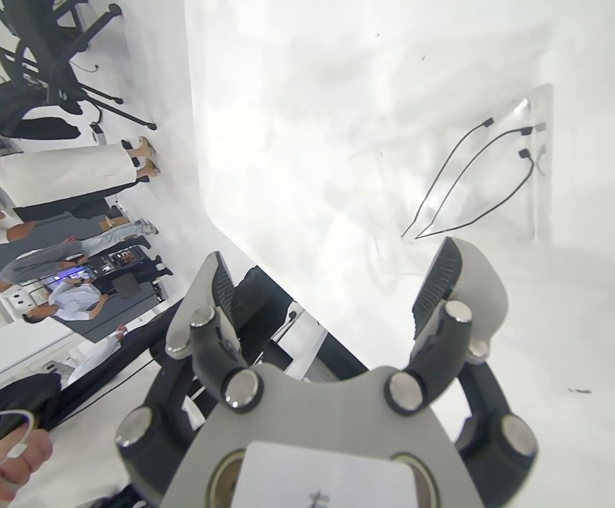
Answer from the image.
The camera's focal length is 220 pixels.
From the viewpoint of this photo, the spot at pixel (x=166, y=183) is 76.6 inches away.
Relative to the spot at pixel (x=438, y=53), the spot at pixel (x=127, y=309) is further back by 118.3 inches.
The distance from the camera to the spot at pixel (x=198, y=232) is 80.2 inches.
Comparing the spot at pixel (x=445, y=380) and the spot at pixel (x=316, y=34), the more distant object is the spot at pixel (x=316, y=34).
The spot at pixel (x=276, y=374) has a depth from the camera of 2.5 inches.
